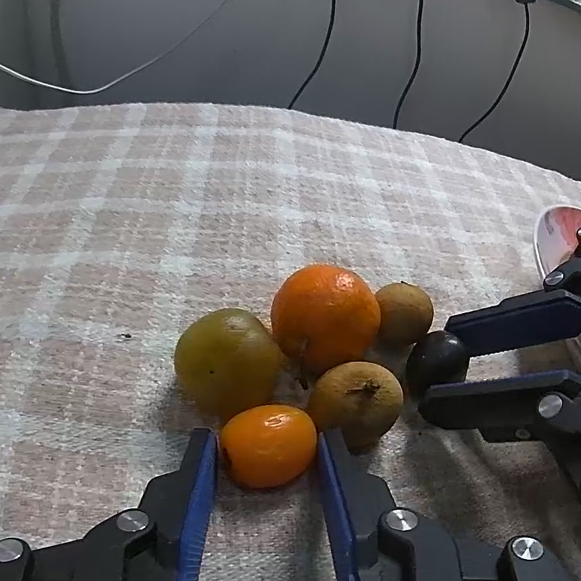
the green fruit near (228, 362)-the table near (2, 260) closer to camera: the green fruit
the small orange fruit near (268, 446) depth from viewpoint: 11.1 cm
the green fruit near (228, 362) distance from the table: 11.9 cm
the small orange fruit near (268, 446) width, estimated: 2.7 cm
